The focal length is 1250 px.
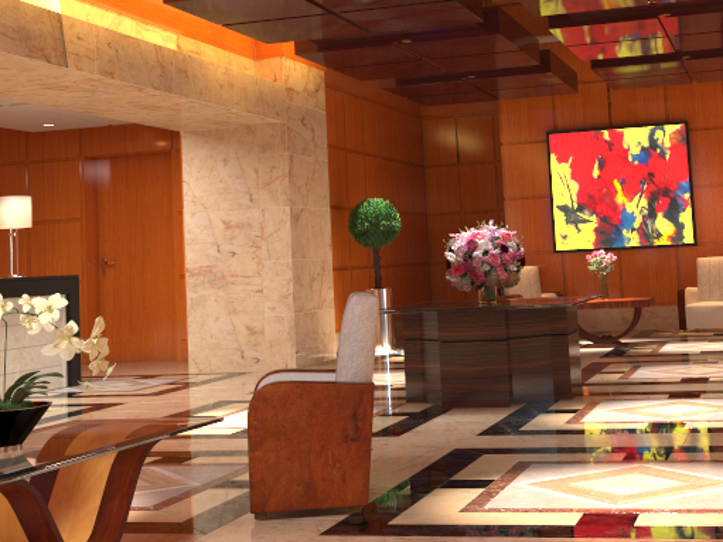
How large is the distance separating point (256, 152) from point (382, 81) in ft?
7.18

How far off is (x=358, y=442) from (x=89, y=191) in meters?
11.6

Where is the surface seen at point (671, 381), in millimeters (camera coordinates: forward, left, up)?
(10553, -2593, -918)

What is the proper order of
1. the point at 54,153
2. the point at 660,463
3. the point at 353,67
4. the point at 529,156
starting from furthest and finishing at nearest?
the point at 529,156 → the point at 54,153 → the point at 353,67 → the point at 660,463

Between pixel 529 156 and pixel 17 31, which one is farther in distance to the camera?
pixel 529 156

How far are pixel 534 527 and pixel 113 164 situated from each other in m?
12.4

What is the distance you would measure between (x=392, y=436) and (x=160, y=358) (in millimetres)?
8784

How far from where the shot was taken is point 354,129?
17.4 metres

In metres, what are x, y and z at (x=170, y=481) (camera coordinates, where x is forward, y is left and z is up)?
(6.90, 1.01, -1.11)

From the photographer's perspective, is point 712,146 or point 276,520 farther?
point 712,146

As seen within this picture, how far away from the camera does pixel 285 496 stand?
5665 mm

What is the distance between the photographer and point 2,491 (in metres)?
4.40

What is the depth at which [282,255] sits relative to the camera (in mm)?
14135

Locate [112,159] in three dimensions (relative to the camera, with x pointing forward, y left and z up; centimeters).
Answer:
(1669, 329, 149)

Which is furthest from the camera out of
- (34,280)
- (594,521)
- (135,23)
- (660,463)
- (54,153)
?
(54,153)

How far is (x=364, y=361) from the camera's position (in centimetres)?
576

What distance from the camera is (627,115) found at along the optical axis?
1751 centimetres

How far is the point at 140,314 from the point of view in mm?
16591

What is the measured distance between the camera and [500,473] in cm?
656

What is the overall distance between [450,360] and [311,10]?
3.26 metres

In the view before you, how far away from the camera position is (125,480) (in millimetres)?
4978

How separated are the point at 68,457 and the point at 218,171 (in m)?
10.1

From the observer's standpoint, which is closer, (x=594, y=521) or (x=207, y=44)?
(x=594, y=521)
